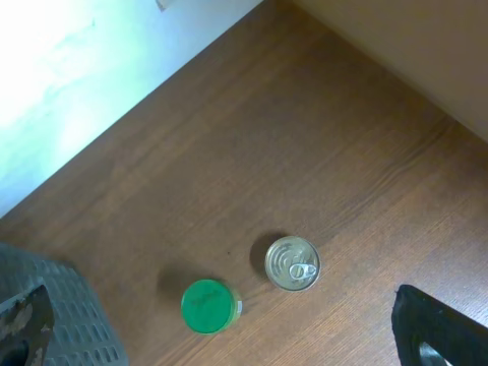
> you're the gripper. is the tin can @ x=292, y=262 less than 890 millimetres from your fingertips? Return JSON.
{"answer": true}
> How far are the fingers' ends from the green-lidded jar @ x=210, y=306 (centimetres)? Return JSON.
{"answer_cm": 34.1}
